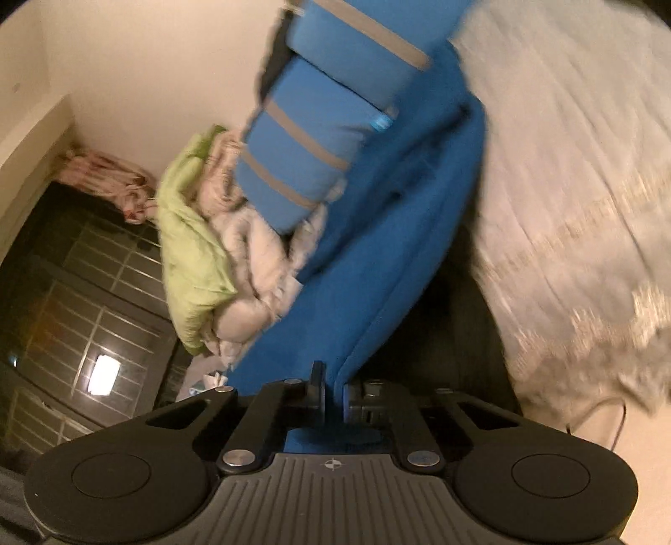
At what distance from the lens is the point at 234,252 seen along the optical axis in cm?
99.2

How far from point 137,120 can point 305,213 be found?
3.777 ft

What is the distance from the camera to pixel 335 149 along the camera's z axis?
0.76 metres

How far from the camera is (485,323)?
0.23 meters

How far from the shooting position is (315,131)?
0.74 meters

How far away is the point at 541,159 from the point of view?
0.17 m

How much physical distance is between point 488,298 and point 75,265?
2270mm

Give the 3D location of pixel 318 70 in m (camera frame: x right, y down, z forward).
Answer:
(-0.038, -0.540, 0.623)

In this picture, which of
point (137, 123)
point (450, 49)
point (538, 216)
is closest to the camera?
point (538, 216)

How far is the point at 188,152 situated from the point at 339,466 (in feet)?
4.36

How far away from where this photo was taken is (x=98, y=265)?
5.411ft

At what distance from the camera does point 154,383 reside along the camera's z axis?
60.33 inches

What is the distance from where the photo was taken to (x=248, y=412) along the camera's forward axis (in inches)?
2.99

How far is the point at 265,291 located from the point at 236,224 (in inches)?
9.76

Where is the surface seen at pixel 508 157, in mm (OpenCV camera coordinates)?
(139, -109, 207)

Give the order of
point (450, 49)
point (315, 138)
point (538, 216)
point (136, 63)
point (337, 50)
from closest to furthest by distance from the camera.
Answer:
point (538, 216), point (450, 49), point (337, 50), point (315, 138), point (136, 63)

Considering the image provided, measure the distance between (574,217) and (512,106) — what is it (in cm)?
13.8

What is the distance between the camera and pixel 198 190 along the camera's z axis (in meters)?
1.10

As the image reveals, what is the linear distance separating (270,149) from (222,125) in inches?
22.93

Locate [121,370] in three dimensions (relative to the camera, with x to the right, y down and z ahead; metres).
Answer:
(-1.286, 0.463, 1.544)

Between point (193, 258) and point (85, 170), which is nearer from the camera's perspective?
point (193, 258)

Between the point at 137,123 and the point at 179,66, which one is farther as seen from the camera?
the point at 137,123

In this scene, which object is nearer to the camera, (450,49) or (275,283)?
(450,49)
